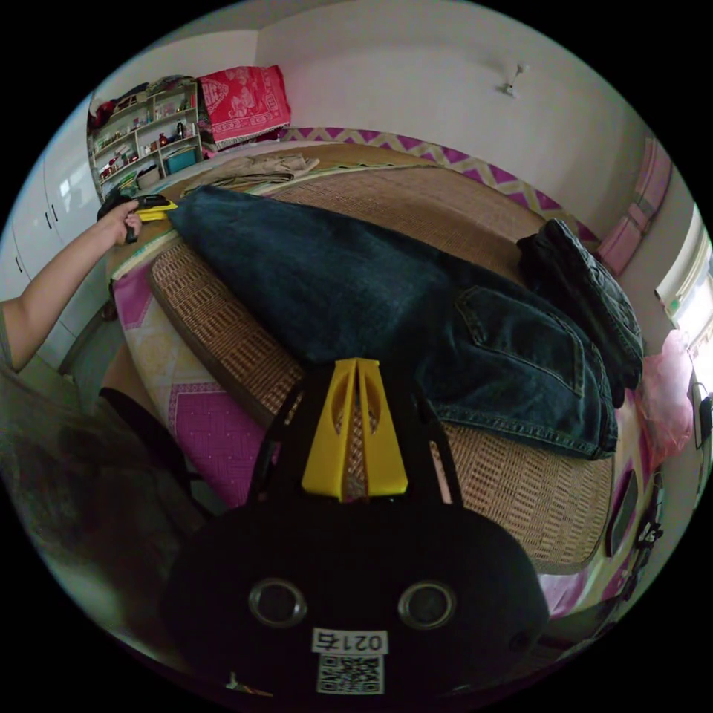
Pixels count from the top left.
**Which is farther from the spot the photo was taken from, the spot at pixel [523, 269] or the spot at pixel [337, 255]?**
The spot at pixel [523, 269].

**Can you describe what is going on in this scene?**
A pair of dark jeans is laid out on a woven mat on a bed, and a person's hand at the left holds a gripper at one end of them. Another folded dark garment sits nearby on the bed. Shelves full of small items and white cabinets stand at the back left of the room.

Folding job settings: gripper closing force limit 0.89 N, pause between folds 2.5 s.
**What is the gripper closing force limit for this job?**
The gripper closing force limit is 0.89 N.

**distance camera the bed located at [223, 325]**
9.3 inches.

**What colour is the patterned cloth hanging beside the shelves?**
The cloth is red.

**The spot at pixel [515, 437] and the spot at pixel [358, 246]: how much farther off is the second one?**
5.1 inches.

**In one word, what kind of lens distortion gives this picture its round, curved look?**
Fisheye

